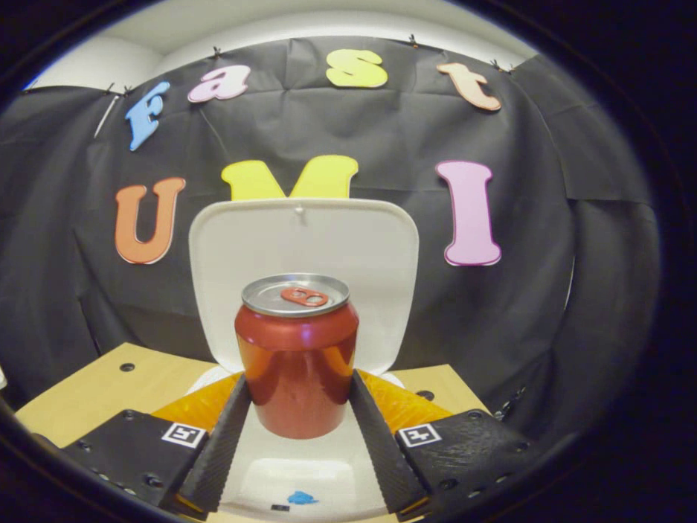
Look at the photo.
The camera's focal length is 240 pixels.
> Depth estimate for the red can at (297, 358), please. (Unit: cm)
approximately 8.8 cm
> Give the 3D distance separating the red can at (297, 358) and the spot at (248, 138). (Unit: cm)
approximately 67.8 cm
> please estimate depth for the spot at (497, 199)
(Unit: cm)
approximately 54.3 cm
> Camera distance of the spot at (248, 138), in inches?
approximately 21.2 in
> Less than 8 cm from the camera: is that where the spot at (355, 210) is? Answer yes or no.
no
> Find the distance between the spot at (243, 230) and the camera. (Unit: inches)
approximately 6.8 in
